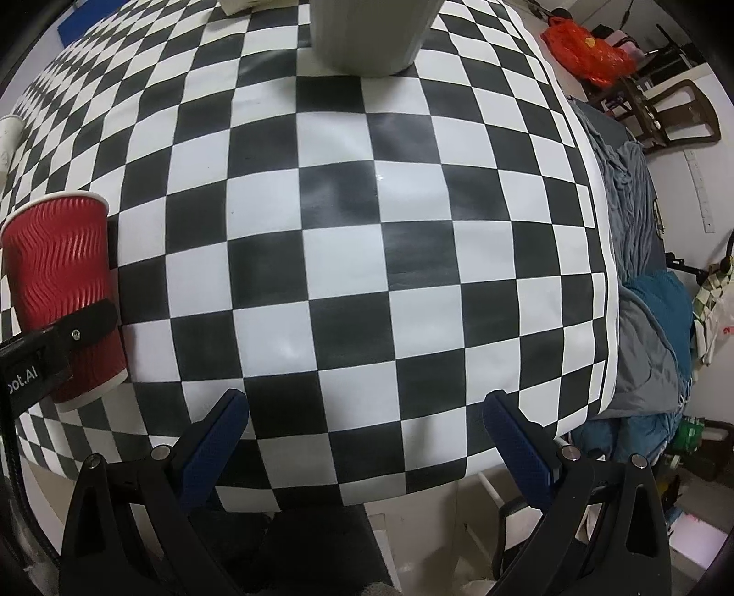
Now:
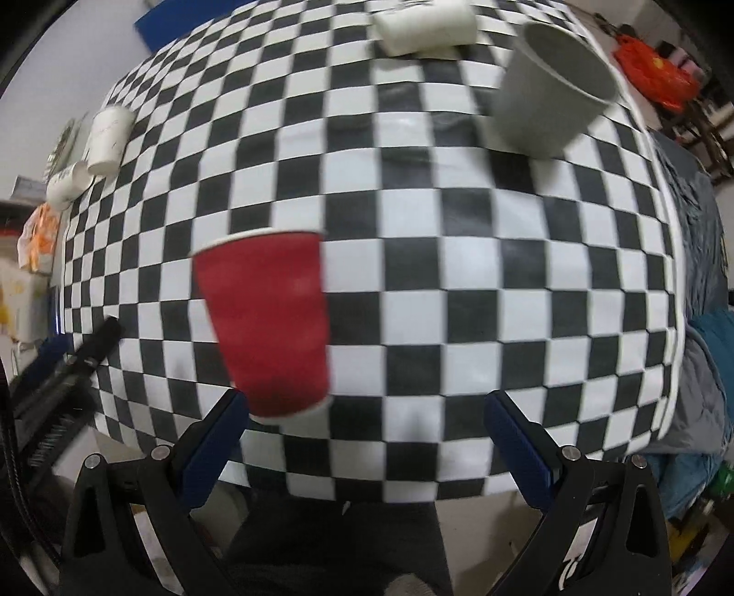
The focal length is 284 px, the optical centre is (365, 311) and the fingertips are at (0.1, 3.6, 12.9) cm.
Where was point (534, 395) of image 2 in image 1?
[384, 371]
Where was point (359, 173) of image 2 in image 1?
[161, 132]
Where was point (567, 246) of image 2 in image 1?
[411, 167]
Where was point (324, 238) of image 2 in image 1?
[118, 209]
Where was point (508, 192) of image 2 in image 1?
[320, 114]
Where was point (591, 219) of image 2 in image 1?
[452, 135]
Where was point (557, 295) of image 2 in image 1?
[397, 229]
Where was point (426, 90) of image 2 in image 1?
[248, 38]
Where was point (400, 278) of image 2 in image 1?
[184, 236]
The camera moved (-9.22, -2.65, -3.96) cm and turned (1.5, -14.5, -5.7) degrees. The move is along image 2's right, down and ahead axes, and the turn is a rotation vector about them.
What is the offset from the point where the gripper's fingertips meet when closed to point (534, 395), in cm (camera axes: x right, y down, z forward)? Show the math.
Match in image 1: (384, 371)
Lens distortion: too large to triangulate
Depth: about 19.5 cm
Right of the camera: about 13.9 cm
Down from the camera: about 6.9 cm
Offset = (right, down, depth) - fingertips = (13.9, 6.9, 19.5) - (0.1, 3.6, 12.9) = (13.8, 3.3, 6.6) cm
Would closing now pinch that exact spot? no
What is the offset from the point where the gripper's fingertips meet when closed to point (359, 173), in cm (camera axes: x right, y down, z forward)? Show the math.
Match in image 1: (161, 132)
Lens distortion: too large to triangulate
Depth: about 20.8 cm
Right of the camera: about -0.4 cm
Down from the camera: about -11.1 cm
Offset = (right, down, depth) - fingertips = (-0.4, -11.1, 20.8) - (0.1, 3.6, 12.9) = (-0.5, -14.7, 7.9) cm
Would closing now pinch that exact spot? no
